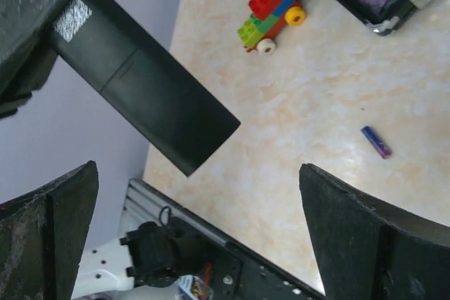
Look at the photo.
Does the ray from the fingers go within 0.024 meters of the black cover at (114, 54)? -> No
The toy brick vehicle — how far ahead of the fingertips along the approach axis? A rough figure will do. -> 0.36 meters
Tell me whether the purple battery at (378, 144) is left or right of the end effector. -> Right
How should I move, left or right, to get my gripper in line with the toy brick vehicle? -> Right
